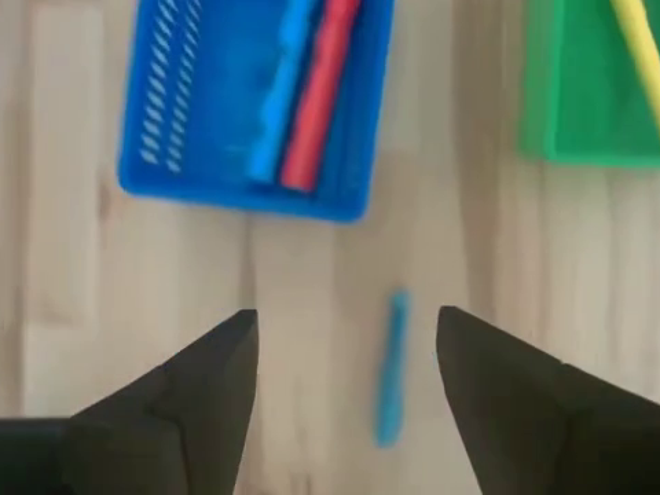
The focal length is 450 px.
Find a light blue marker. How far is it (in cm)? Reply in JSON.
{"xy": [391, 367], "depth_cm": 25.5}
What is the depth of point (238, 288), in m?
0.261
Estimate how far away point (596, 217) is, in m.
0.250
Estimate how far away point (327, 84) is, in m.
0.238
